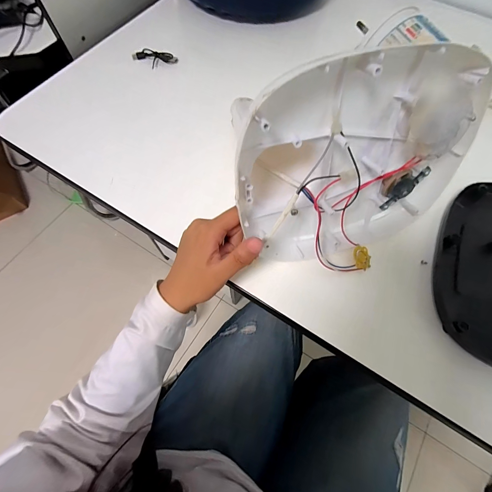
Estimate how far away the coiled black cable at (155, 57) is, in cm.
45.8
